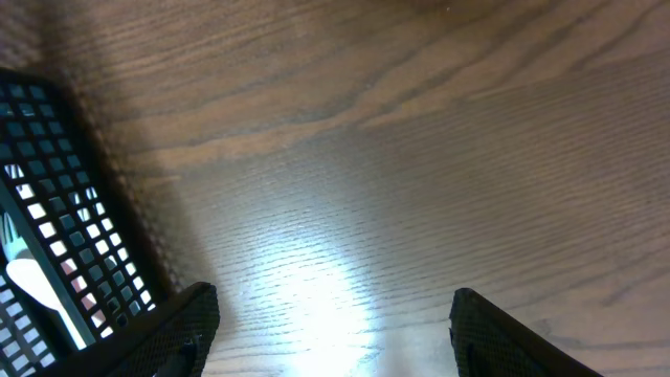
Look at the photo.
How far are the tips of the gripper jaws from the black basket at <66, 207>?
Answer: I'd put it at 20.9 centimeters.
